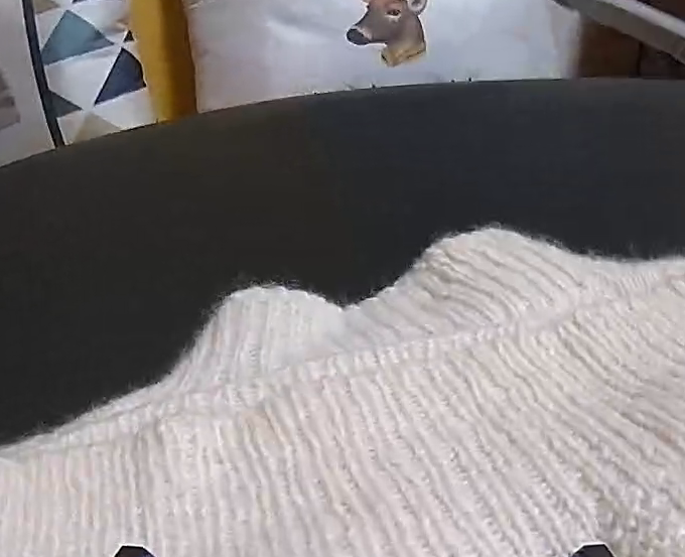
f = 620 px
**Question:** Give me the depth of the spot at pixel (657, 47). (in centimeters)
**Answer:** 68.8 centimeters

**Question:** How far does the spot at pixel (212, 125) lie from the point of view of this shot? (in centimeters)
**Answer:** 36.3 centimeters

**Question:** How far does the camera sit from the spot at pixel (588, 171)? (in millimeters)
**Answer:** 297 millimeters

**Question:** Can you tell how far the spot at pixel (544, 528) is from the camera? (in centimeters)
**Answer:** 11.6 centimeters

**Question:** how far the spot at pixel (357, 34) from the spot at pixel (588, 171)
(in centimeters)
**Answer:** 51.5 centimeters

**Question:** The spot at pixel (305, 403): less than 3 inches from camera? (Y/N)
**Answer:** N

